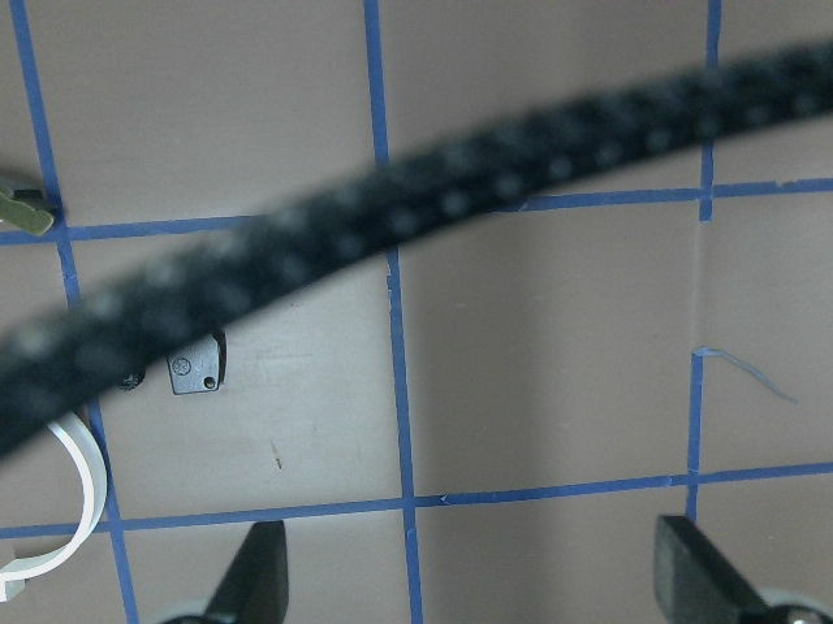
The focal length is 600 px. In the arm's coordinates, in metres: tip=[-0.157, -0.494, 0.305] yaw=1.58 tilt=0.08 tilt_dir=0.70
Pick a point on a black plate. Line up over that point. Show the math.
Black plate: at (198, 371)
Going straight down, the gripper lands at: (417, 317)
Gap right in the picture ≈ -0.169 m
Gap up in the picture ≈ -0.035 m
Picture right, in the arm's axes = (cos(yaw), sin(yaw)) = (cos(1.58), sin(1.58)) = (-0.009, 1.000)
Picture up, in the arm's axes = (-sin(yaw), cos(yaw)) = (-1.000, -0.009)
Move = gap right × picture right + gap up × picture up = -0.169 × (-0.009, 1.000) + (-0.035) × (-1.000, -0.009) = (0.037, -0.169) m
New position = tip + move = (-0.157, -0.494) + (0.037, -0.169) = (-0.120, -0.663) m
Length of the move = √(0.037² + (-0.169)²) = 0.173 m
Lined up already (within 0.02 m)? 0.173 ≥ 0.02, so no
